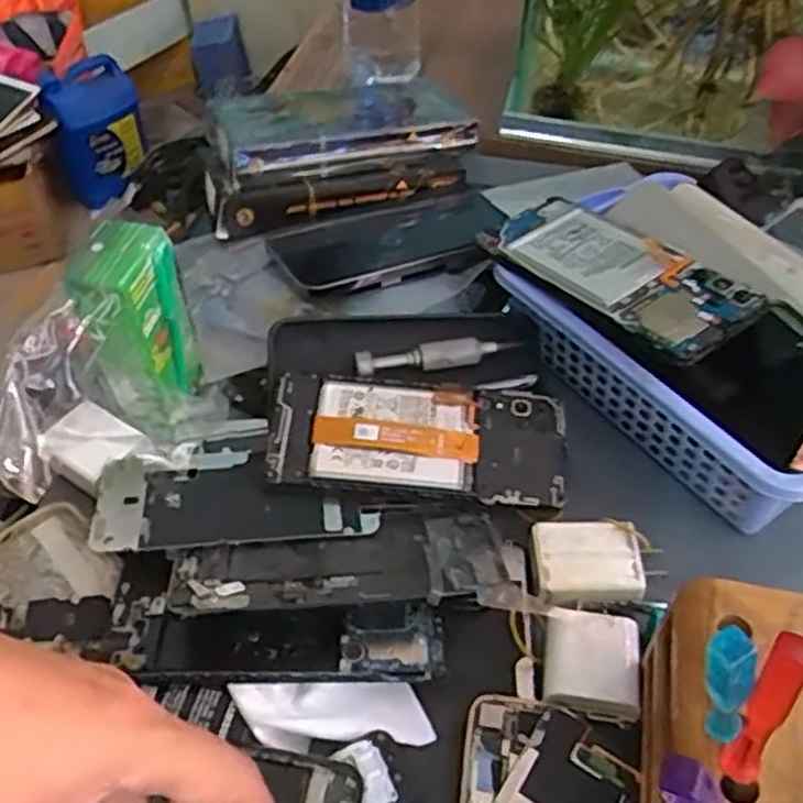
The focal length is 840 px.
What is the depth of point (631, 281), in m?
0.464
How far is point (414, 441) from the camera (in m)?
0.447
